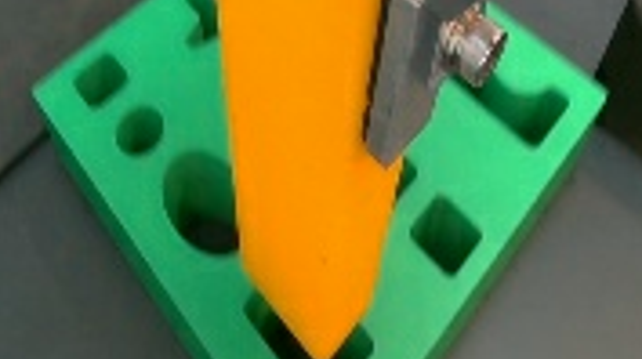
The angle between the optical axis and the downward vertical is 35 degrees.
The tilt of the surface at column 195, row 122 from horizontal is 0 degrees.
